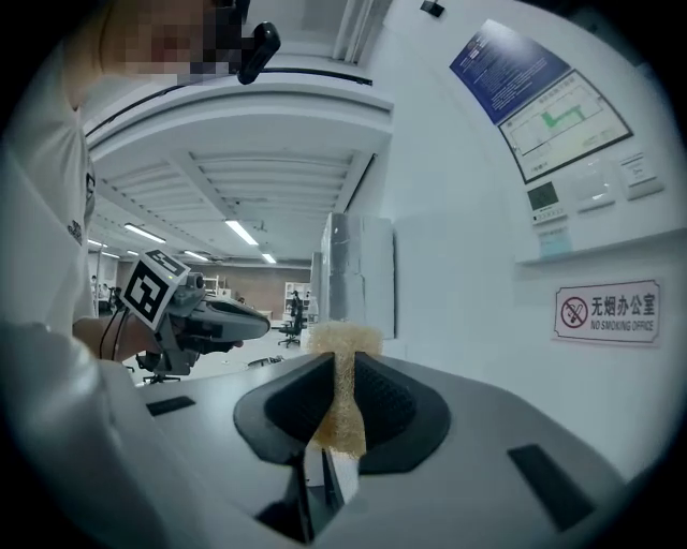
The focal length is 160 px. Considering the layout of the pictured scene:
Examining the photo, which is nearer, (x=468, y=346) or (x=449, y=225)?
(x=468, y=346)

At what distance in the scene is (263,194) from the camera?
2006mm

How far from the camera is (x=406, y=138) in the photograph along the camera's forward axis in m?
0.769

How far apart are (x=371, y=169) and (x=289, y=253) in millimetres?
4061

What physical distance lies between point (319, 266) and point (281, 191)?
4.914ft

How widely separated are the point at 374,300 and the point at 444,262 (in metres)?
0.392

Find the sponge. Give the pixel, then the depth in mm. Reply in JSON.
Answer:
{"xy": [341, 397], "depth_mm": 100}

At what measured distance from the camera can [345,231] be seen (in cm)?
82.9

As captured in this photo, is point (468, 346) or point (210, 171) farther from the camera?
point (210, 171)

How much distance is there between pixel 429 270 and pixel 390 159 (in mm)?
846

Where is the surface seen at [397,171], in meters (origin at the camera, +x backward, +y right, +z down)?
(-0.880, 0.326, -0.628)

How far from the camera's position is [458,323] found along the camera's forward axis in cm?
47.2

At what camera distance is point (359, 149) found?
1.097 meters

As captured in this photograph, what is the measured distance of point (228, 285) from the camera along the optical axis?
5.005 meters

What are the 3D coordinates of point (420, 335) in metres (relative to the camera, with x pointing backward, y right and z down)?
(-0.653, 0.332, 0.275)

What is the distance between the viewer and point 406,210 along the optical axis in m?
0.809

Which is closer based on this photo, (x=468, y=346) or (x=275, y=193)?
(x=468, y=346)

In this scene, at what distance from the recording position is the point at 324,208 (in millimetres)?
2450
